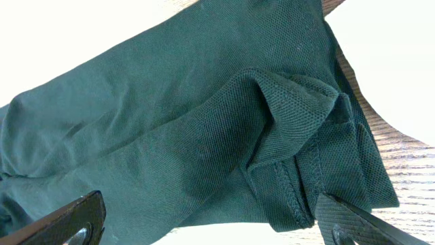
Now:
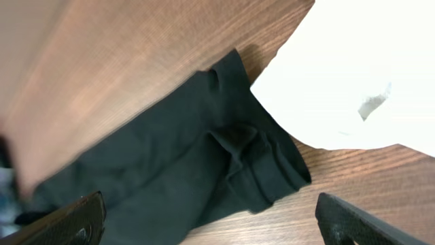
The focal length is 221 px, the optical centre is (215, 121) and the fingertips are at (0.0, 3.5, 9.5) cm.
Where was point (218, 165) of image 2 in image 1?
[240, 144]
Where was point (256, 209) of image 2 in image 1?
[283, 225]
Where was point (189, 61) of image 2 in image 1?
out of view
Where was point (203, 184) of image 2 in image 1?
[207, 169]
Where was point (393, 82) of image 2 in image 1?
out of view
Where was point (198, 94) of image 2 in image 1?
[226, 15]
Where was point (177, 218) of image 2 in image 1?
[148, 210]
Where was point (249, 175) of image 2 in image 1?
[292, 172]
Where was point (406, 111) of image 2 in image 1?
out of view
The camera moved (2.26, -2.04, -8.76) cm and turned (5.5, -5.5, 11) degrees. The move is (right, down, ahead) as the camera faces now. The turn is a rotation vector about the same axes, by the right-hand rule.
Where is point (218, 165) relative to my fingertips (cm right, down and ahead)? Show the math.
Match in image 1: (240, 144)
Lens distortion: small
Corrected for the turn = (240, 144) rotated by (-5.5, 5.5, -11) degrees = (268, 159)
Disparity in x = 268 − 218 = 50 px
Pixels from centre = 268 − 215 = 53 px
Depth = (focal length × move right − pixels from centre × move ahead) ÷ disparity = (221 × 2.26 − 53 × (-8.76)) ÷ 50 = (499.46 − (-464.28)) ÷ 50 = 963.74 ÷ 50 = 19.3 cm
Right of the camera = (x − centre x) × depth ÷ focal length = (218 − 215) × 19.3 ÷ 221 = 0.3 cm
Down from the camera = (y − centre y) × depth ÷ focal length = (165 − 121) × 19.3 ÷ 221 = 3.8 cm
From the fingertips = (right, down, depth) − fingertips = (0.3, 3.8, 19.3) − (0.0, 3.5, 9.5) = (0.3, 0.3, 9.8) cm
Between the fingers? no
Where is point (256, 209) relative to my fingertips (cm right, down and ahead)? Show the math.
Match in image 1: (283, 225)
Lens distortion: small
Corrected for the turn = (283, 225) rotated by (-5.5, 5.5, -11) degrees = (334, 238)
Disparity in x = 334 − 256 = 78 px
Pixels from centre = 334 − 215 = 119 px
Depth = (focal length × move right − pixels from centre × move ahead) ÷ disparity = (221 × 2.26 − 119 × (-8.76)) ÷ 78 = (499.46 − (-1042.44)) ÷ 78 = 1541.9 ÷ 78 = 19.8 cm
Right of the camera = (x − centre x) × depth ÷ focal length = (256 − 215) × 19.8 ÷ 221 = 3.7 cm
Down from the camera = (y − centre y) × depth ÷ focal length = (209 − 121) × 19.8 ÷ 221 = 7.9 cm
From the fingertips = (right, down, depth) − fingertips = (3.7, 7.9, 19.8) − (0.0, 3.5, 9.5) = (3.7, 4.4, 10.3) cm
Between the fingers? no
